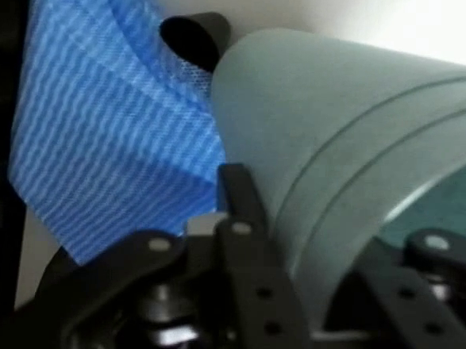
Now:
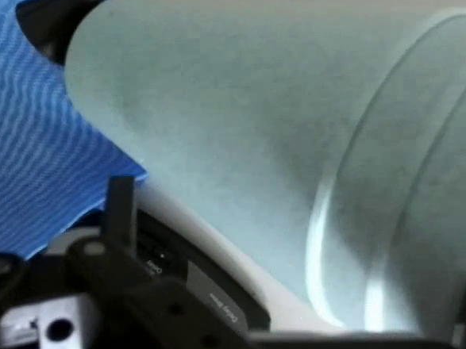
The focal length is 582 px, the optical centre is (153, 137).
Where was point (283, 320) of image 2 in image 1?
hidden
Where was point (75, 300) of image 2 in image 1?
moved
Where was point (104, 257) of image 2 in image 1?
on the gripper
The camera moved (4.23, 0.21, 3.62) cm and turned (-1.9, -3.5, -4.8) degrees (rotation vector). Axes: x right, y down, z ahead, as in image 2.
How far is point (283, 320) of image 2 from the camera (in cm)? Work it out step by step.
Match in image 1: hidden, so can't triangulate
Depth: about 26.8 cm
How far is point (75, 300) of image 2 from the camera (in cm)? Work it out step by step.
Match in image 1: it moved, so can't triangulate
Depth: about 11.4 cm
